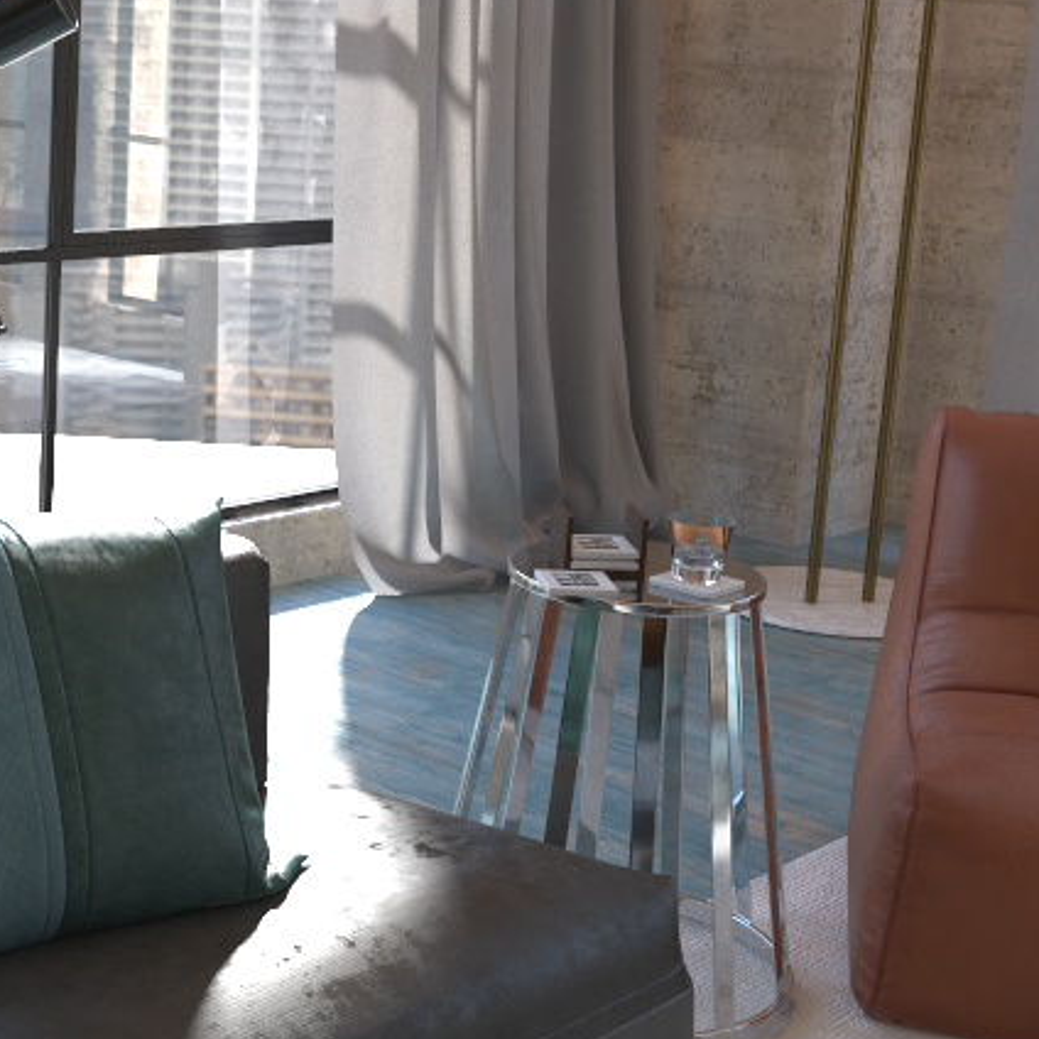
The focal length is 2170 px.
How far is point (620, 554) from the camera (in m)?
2.94
